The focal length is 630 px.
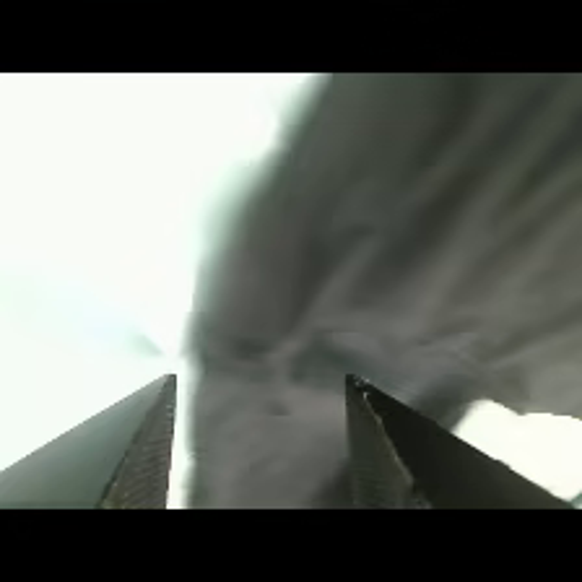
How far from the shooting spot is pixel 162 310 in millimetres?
159

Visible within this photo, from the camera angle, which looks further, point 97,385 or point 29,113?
point 97,385

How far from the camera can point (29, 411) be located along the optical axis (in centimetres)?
16.4

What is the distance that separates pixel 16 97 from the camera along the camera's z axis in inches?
4.10

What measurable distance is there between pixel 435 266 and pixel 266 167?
3.45 inches

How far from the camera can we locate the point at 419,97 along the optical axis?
0.483ft

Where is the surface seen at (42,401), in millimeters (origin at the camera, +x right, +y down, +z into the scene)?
(-60, 26, 164)

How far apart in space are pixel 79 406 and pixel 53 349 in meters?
0.028

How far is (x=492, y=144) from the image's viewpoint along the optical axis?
0.568 ft

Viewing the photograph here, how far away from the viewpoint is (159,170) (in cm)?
12.7

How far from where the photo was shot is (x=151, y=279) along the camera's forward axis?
15.0 cm

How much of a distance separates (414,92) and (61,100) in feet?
0.263

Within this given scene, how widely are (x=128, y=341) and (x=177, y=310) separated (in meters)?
0.015

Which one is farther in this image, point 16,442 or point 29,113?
point 16,442

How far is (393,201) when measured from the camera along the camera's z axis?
0.171 metres

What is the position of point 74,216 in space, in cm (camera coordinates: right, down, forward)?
(-4.0, -1.7, 12.6)

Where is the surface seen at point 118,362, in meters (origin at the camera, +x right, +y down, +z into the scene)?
(-0.041, 0.016, 0.166)

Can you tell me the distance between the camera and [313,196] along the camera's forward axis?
15.5 cm

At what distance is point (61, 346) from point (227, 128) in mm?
67

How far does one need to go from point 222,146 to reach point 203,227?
0.022 meters
